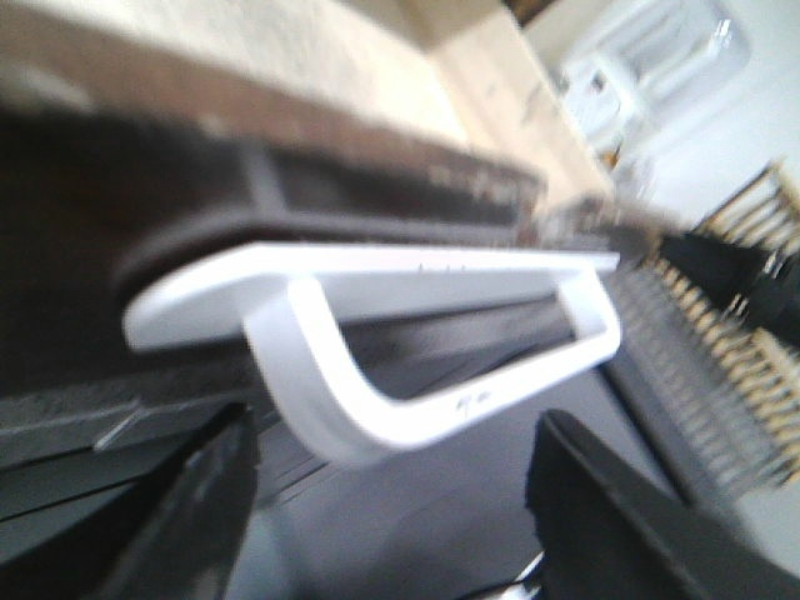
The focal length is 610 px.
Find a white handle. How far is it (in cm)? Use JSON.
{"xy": [276, 293], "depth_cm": 9.8}
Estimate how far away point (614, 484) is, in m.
0.087
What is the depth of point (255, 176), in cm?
6.9
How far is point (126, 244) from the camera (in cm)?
7.4
